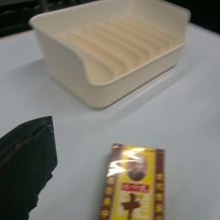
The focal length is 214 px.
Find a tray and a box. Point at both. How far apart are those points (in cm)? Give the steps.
Tray: pixel (113, 44), depth ≈ 33.1 cm
Box: pixel (133, 195), depth ≈ 20.0 cm
Offset across the image ≈ 19.0 cm
Depth offset = 33.1 - 20.0 = 13.1 cm
Distance = √(offset across the image² + depth offset²) = √(19.0² + 13.1²) = 23.1 cm
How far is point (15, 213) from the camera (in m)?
0.062
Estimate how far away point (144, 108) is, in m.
0.321
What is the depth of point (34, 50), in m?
0.406
